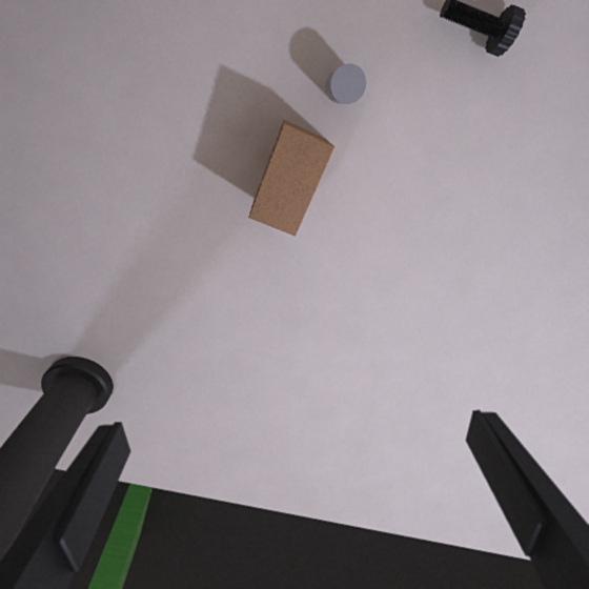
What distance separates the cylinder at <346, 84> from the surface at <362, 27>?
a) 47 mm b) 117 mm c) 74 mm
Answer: c
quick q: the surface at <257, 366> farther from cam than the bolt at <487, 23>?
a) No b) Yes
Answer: b
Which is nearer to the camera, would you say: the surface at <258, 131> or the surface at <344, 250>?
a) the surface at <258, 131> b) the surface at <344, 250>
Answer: a
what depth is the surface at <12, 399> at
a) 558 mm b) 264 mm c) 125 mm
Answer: a
